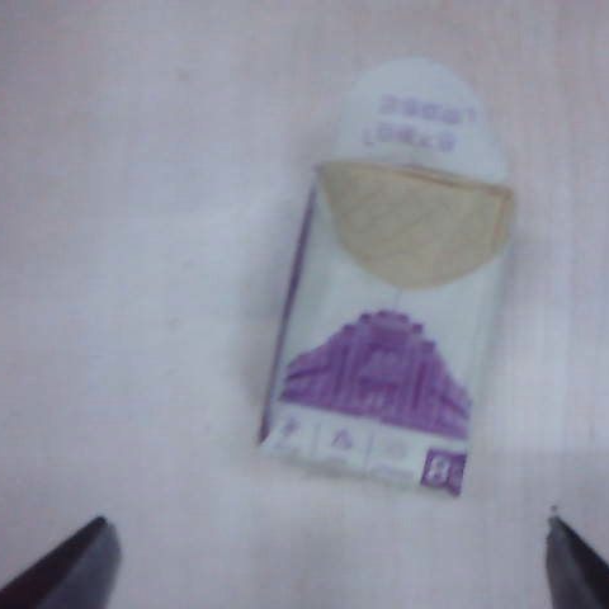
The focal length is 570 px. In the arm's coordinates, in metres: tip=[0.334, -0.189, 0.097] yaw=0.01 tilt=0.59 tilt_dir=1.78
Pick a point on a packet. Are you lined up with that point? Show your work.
Packet: pixel (385, 355)
Spot straight below the gripper: (367, 477)
Gap right in the image ≈ 0.003 m
Gap up in the image ≈ 0.029 m
Image right, in the arm's axes = (cos(yaw), sin(yaw)) = (cos(0.01), sin(0.01)) = (1.000, 0.010)
Image up, in the arm's axes = (-sin(yaw), cos(yaw)) = (-0.010, 1.000)
Move = gap right × image right + gap up × image up = 0.003 × (1.000, 0.010) + 0.029 × (-0.010, 1.000) = (0.003, 0.029) m
New position = tip + move = (0.334, -0.189) + (0.003, 0.029) = (0.337, -0.160) m
Length of the move = √(0.003² + 0.029²) = 0.029 m
Lined up (within 0.02 m)? 0.029 ≥ 0.02, so no
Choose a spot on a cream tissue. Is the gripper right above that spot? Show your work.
Cream tissue: pixel (416, 235)
Spot straight below the gripper: (367, 477)
Gap right in the image ≈ 0.011 m
Gap up in the image ≈ 0.059 m
Image right, in the arm's axes = (cos(yaw), sin(yaw)) = (cos(0.01), sin(0.01)) = (1.000, 0.010)
Image up, in the arm's axes = (-sin(yaw), cos(yaw)) = (-0.010, 1.000)
Move = gap right × image right + gap up × image up = 0.011 × (1.000, 0.010) + 0.059 × (-0.010, 1.000) = (0.010, 0.059) m
New position = tip + move = (0.334, -0.189) + (0.010, 0.059) = (0.344, -0.130) m
Length of the move = √(0.010² + 0.059²) = 0.060 m
Lined up (within 0.02 m)? 0.060 ≥ 0.02, so no
